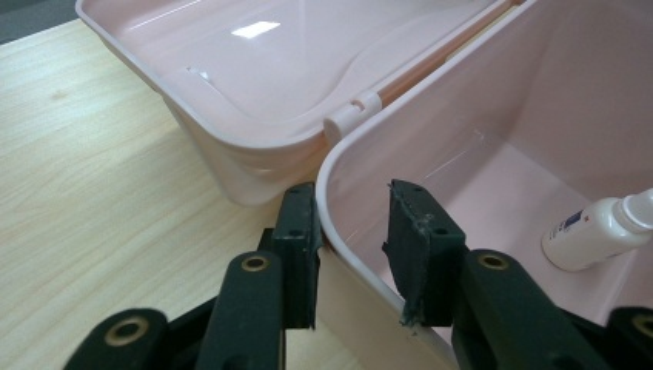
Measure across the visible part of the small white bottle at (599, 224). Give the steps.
Actual span ≈ 3.1 cm
Endpoints: (591, 204), (612, 256)
Span in the image = √((612 − 591)² + (256 − 204)²) = 56 px
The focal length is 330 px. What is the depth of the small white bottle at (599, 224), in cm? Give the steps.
Depth = focal length × actual span / span in the image = 330 × 3.1 / 56 = 18.3 cm
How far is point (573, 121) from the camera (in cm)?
22.9
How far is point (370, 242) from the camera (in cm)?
22.1
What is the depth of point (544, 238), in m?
0.230
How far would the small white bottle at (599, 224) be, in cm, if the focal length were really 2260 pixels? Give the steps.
Depth = focal length × actual span / span in the image = 2260 × 3.1 / 56 = 125.1 cm
